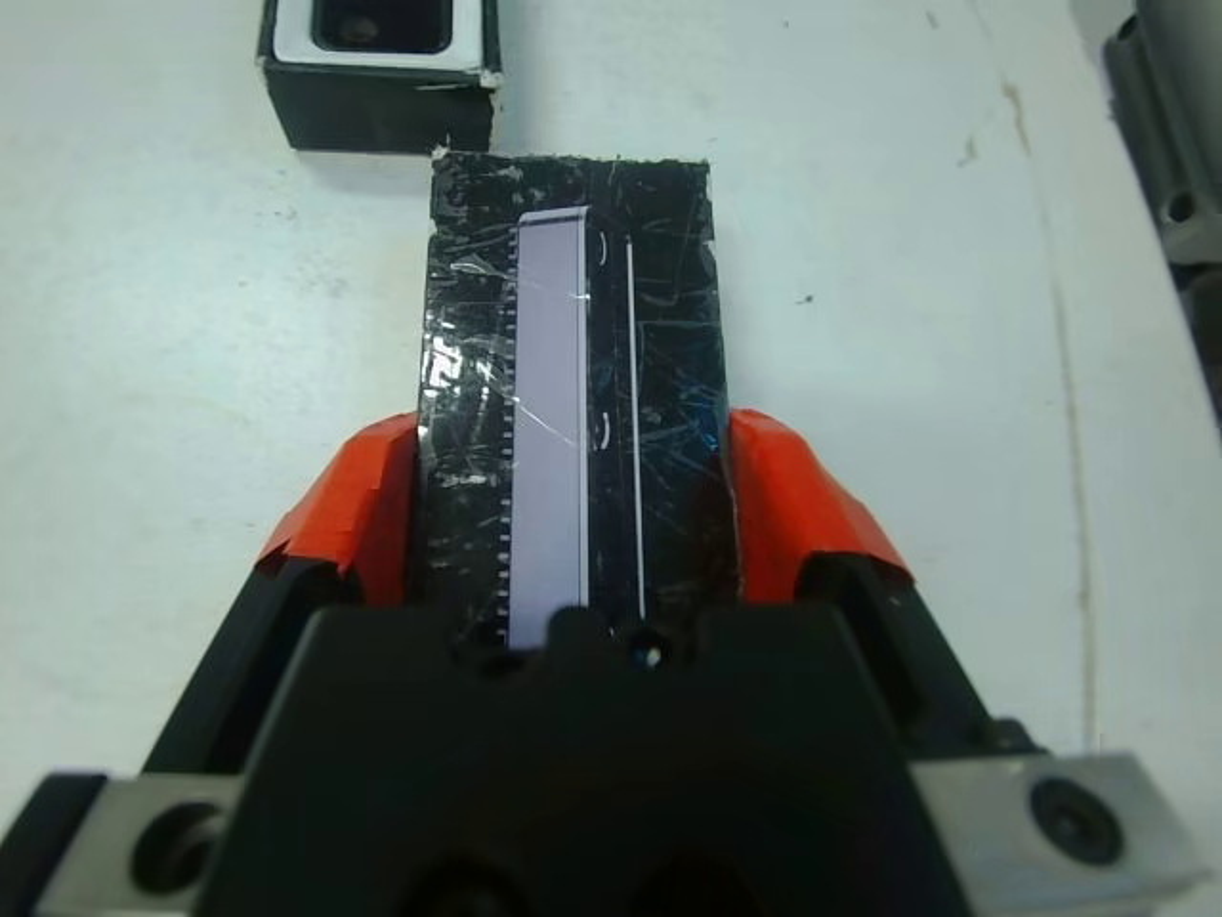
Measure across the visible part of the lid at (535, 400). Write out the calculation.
Actual size ≈ 5.8 cm
Edge pixels: (419, 400), (724, 400)
Apparent size = 724 - 419 = 305 px
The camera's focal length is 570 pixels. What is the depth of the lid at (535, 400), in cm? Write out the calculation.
Distance = focal length × actual size / apparent size = 570 × 5.8 / 305 = 10.8 cm
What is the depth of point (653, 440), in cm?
10.6
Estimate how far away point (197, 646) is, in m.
0.108
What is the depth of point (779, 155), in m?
0.154
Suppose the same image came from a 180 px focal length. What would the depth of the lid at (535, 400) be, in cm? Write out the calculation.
Distance = focal length × actual size / apparent size = 180 × 5.8 / 305 = 3.4 cm
